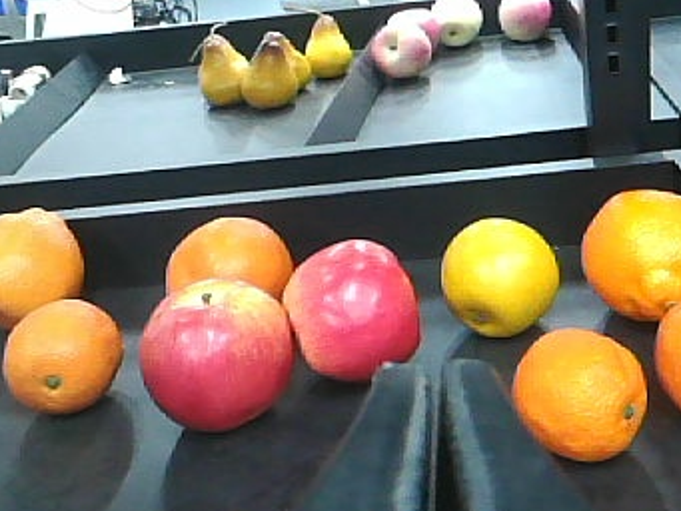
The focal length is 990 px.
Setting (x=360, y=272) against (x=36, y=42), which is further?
(x=36, y=42)

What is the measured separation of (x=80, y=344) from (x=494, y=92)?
0.725 meters

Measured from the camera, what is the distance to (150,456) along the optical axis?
2.076 feet

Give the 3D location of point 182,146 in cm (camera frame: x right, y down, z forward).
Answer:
(-18.9, -13.1, 120.9)

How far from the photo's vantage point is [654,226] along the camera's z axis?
25.41 inches

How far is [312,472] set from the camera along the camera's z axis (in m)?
0.592

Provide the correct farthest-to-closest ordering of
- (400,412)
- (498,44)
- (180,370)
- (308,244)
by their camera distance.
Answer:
(498,44)
(308,244)
(180,370)
(400,412)

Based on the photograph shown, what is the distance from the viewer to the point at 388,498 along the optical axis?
0.279 feet

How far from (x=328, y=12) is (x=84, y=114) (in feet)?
1.284

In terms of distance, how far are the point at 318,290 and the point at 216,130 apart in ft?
2.173

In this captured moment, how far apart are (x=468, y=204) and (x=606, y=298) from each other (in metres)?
0.171

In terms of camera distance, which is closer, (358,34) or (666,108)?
(666,108)

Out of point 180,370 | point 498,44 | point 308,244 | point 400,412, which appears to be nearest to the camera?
point 400,412

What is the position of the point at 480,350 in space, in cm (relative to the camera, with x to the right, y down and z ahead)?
(9.6, 6.6, 68.4)

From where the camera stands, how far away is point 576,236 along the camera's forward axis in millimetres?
814

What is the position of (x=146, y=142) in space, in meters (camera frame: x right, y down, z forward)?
(-0.237, -0.139, 1.246)

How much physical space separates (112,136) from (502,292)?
0.770 m

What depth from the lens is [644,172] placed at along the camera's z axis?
783 mm

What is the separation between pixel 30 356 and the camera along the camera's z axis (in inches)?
26.08

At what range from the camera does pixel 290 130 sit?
1.214 meters

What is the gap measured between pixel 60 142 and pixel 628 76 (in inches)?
30.47

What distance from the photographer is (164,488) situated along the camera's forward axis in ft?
1.968
